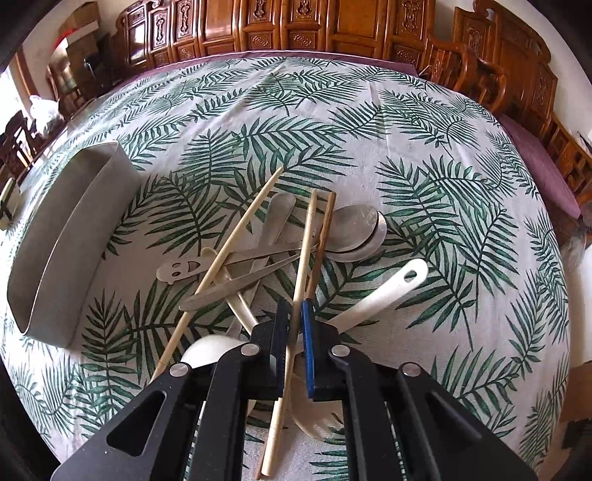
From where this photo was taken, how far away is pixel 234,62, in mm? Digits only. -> 384
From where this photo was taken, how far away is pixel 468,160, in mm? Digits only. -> 211
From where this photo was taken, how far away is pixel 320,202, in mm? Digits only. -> 176
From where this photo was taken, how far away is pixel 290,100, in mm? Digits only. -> 263
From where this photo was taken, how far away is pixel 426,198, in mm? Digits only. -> 179
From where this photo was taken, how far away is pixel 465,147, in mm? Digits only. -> 224
